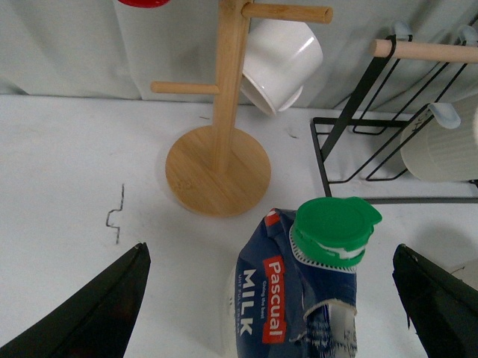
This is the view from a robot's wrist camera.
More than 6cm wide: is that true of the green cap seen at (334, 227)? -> No.
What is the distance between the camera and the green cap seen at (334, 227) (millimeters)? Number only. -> 117
